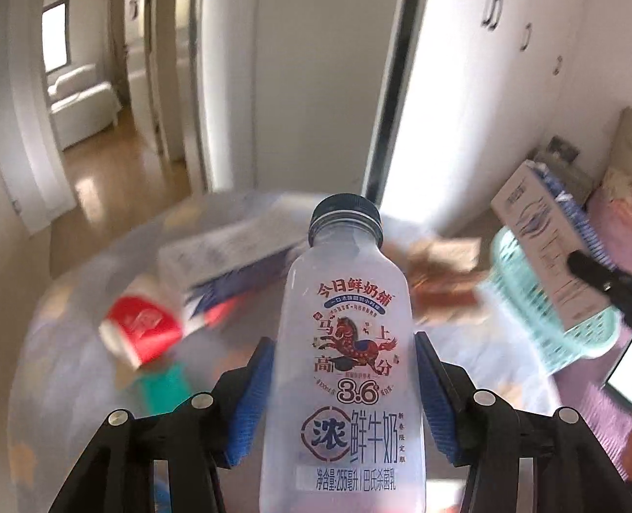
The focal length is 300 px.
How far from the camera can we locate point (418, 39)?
444 millimetres

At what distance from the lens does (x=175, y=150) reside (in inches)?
80.96

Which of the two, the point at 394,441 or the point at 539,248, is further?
the point at 539,248

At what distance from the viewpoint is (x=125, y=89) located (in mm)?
2751

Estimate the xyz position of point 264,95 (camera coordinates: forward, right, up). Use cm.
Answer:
(90.3, -18.3, 54.3)

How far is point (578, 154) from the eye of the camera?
156.1 centimetres

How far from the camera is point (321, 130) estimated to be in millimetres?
762

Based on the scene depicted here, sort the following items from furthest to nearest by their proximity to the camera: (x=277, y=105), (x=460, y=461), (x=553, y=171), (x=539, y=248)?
(x=553, y=171) → (x=277, y=105) → (x=539, y=248) → (x=460, y=461)

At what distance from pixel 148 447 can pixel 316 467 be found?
0.161 ft

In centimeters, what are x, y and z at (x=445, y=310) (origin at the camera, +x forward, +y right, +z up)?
(27.7, 12.9, -5.4)

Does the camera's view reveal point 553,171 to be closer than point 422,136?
No

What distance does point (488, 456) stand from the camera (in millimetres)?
48

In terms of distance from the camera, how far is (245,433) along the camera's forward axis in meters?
0.075

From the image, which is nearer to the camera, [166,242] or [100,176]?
[166,242]

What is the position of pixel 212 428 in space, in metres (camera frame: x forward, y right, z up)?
(0.069, -0.029, -0.046)

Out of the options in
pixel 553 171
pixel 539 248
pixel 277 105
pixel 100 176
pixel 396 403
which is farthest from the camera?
pixel 100 176

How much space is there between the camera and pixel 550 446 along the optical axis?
0.159 feet

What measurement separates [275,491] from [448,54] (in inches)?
31.06

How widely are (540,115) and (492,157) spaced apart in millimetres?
758

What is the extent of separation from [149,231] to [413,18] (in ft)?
1.879

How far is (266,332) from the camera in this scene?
0.250 m

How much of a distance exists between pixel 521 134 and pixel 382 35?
1354mm

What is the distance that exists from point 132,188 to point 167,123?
52.7 cm
